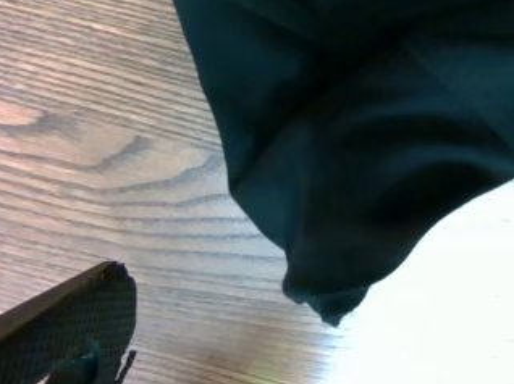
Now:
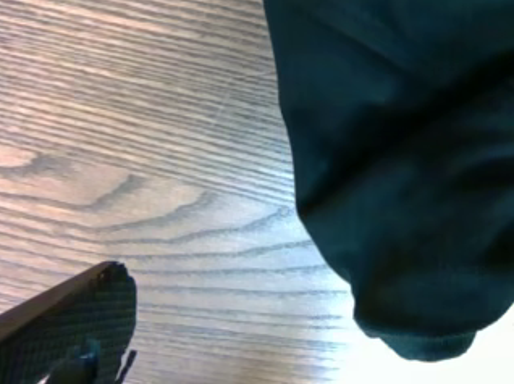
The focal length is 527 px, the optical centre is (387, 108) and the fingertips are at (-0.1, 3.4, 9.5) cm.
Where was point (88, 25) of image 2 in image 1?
out of view
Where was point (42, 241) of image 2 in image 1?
[48, 201]
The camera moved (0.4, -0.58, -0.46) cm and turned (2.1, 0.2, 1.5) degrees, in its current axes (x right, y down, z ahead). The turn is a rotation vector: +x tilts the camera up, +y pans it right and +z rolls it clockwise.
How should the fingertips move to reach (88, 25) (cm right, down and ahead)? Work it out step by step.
Match in image 1: out of view, so can't triangulate
Estimated depth: about 18.7 cm
Right of the camera = (x - centre x) * depth / focal length = (88 - 387) * 18.7 / 527 = -10.6 cm
Down from the camera = (y - centre y) * depth / focal length = (25 - 108) * 18.7 / 527 = -2.9 cm
Offset = (right, down, depth) - fingertips = (-10.6, -2.9, 18.7) - (-0.1, 3.4, 9.5) = (-10.5, -6.3, 9.2) cm
Between the fingers? no
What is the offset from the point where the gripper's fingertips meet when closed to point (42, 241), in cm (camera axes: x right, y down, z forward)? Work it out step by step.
Match in image 1: (48, 201)
Lens distortion: small
Without the rotation = (48, 201) rotated by (-2.1, -0.2, -1.5) degrees = (46, 230)
Shift in y = 230 - 241 = -11 px
Pixels from centre = 230 - 108 = 122 px
Depth = (focal length * move down - pixels from centre * move ahead) / shift = (527 * (-0.58) - 122 * (-0.46)) / (-11) = (-305.66 - (-56.12)) / (-11) = -249.54 / (-11) = 22.7 cm
Right of the camera: about -15.0 cm
Down from the camera: about 5.8 cm
Offset = (right, down, depth) - fingertips = (-15.0, 5.8, 22.7) - (-0.1, 3.4, 9.5) = (-14.9, 2.4, 13.2) cm
Between the fingers? no
